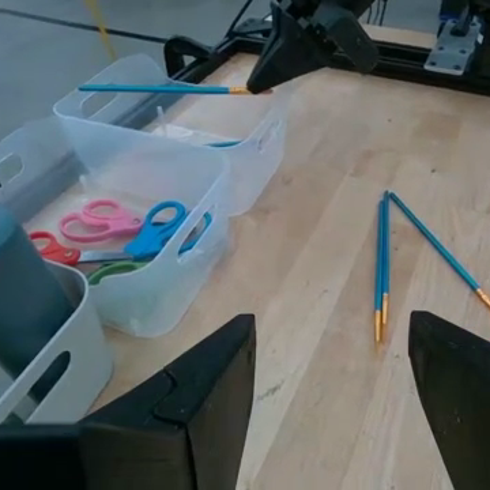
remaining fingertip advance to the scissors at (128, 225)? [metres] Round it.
0.28
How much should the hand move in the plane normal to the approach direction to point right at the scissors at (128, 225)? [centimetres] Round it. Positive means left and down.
[+15, +6]
